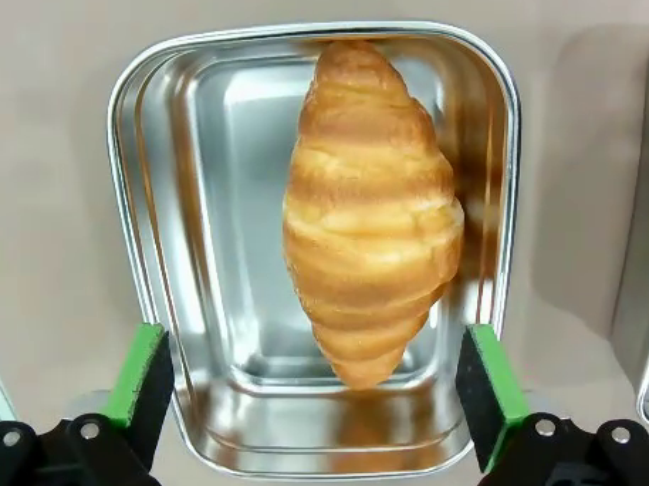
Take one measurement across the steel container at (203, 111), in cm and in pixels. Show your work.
True span ≈ 12.7 cm
Edge pixels: (130, 255), (510, 246)
Apparent span = √((510 - 130)² + (255 - 246)²) = 380 px
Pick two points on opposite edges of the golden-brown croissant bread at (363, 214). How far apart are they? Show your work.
True span ≈ 6.4 cm
Edge pixels: (284, 214), (462, 214)
Apparent span = 462 - 284 = 178 px
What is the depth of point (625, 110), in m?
0.196
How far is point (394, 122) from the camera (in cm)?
17.0
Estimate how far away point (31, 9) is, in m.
0.196
